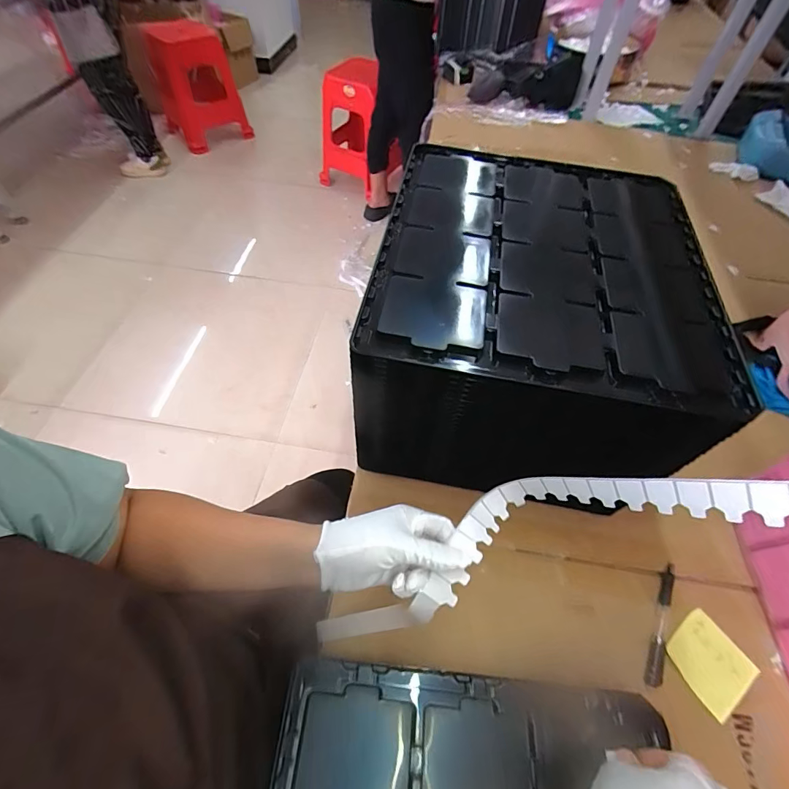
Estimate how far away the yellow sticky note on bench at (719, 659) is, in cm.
44.1
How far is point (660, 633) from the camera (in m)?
0.451
